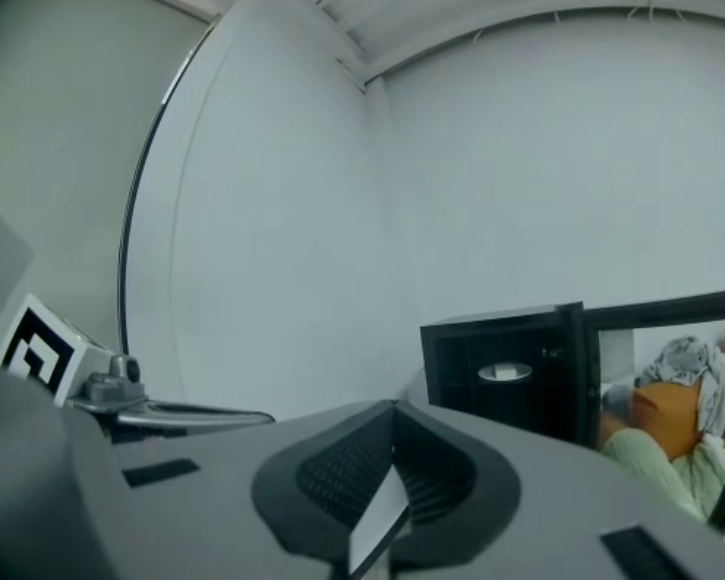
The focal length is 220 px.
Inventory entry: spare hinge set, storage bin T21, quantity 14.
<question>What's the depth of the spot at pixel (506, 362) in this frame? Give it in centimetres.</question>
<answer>52.5 cm.</answer>
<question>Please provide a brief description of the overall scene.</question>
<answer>A grey gripper with dark, textured fingers occupies the foreground, facing plain pale walls. To the right stands an open black box-shaped unit containing a round dish with a small pale item on it, and orange, green and grey fabrics are visible beyond it. At the left is a white object bearing a black geometric marking.</answer>
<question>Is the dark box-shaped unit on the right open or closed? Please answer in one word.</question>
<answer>Open</answer>
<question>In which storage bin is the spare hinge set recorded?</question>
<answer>The spare hinge set is recorded in storage bin T21.</answer>
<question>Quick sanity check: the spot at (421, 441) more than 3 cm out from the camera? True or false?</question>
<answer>true</answer>
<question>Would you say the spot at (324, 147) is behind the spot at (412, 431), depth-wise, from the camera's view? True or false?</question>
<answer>true</answer>
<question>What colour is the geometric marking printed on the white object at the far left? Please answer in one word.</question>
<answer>Black</answer>
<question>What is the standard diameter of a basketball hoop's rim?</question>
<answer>The standard inside diameter of a basketball hoop's rim is 18 inches, or approximately 46 centimetres.</answer>
